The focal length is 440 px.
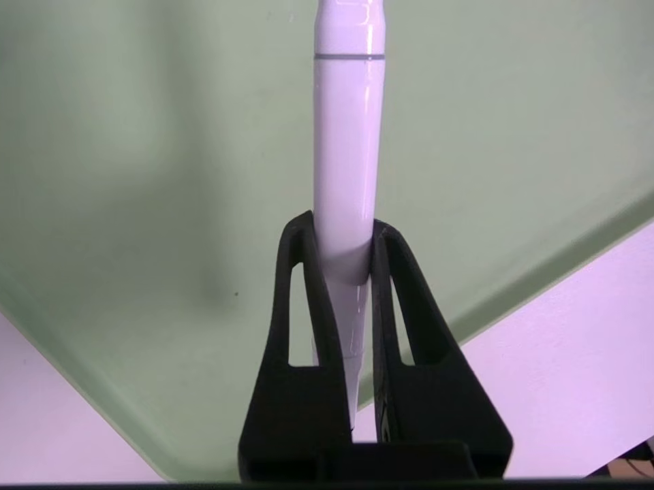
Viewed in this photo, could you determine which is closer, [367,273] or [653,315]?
[367,273]

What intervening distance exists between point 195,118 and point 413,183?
10.8 cm

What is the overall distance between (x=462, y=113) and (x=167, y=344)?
0.19 m

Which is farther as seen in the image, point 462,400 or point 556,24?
point 556,24

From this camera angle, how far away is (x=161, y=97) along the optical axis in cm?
19.4

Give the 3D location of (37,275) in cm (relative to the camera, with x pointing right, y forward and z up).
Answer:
(-14.0, 20.5, -1.5)

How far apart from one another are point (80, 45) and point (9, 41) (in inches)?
1.16

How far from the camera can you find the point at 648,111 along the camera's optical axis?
226 millimetres

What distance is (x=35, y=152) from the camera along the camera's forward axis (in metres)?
0.19

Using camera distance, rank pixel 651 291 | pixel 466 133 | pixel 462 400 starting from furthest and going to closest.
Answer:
pixel 651 291 → pixel 466 133 → pixel 462 400

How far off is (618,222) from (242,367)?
0.701 ft

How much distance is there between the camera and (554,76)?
0.706 feet

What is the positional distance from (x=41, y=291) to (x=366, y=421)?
0.18 meters

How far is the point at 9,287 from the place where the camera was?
205mm

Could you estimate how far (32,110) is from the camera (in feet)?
0.62

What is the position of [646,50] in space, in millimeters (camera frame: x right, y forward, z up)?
(155, 218, 95)

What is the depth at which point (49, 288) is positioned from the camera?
0.680ft

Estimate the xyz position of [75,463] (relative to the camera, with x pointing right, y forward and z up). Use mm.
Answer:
(-138, 232, -120)

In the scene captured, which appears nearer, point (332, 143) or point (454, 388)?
point (454, 388)

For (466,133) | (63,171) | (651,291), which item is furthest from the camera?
(651,291)

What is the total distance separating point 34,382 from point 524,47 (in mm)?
295

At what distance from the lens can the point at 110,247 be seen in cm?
20.6

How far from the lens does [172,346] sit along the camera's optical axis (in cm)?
22.2
